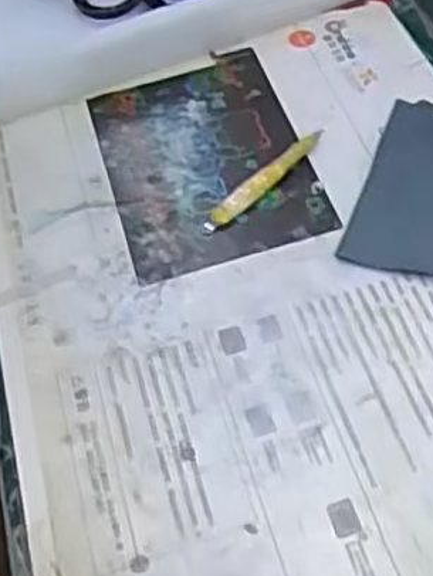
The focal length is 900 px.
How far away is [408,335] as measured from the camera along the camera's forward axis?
565 mm

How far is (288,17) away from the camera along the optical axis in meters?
0.758

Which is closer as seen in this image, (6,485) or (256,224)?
(6,485)

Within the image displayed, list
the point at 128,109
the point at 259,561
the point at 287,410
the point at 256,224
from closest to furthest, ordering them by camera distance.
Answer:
the point at 259,561, the point at 287,410, the point at 256,224, the point at 128,109

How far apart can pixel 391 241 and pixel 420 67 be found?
0.592 ft

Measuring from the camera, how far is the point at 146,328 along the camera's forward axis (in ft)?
1.927

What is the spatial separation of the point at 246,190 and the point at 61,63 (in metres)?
0.223

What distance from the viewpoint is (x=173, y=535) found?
504 mm

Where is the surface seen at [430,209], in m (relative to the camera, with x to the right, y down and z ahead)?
(0.147, -0.054, 0.608)

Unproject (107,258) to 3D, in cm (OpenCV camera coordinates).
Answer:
(-7.5, -2.1, 62.8)

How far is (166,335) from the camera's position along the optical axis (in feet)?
1.910

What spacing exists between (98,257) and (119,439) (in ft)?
0.460

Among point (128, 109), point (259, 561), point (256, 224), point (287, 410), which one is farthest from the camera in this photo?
point (128, 109)

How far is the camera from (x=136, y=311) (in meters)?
0.597

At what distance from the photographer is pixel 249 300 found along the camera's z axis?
588mm

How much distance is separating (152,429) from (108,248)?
146mm

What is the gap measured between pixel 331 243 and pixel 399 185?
0.071 metres

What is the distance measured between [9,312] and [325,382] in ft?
0.713

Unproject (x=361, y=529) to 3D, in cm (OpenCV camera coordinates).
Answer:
(7.8, 13.0, 49.2)

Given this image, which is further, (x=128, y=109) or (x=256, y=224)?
(x=128, y=109)

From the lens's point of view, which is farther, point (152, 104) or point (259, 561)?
point (152, 104)

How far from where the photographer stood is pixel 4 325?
60.9 centimetres

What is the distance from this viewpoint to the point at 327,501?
0.506 metres
